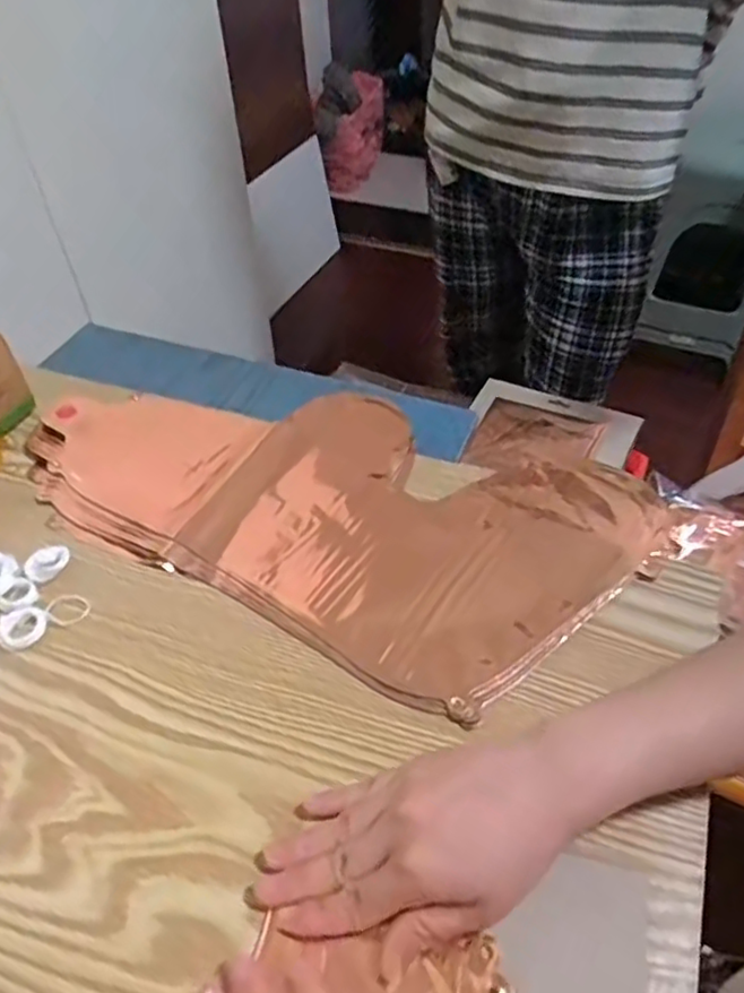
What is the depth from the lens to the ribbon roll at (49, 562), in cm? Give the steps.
Opposite edges: (29, 580), (64, 545)
Actual size across the view ≈ 3.2 cm
Apparent size = √((64 - 29)² + (580 - 545)²) = 49 px
Focal length ≈ 710 px
Depth = focal length · actual size / apparent size = 710 · 3.2 / 49 = 46.4 cm
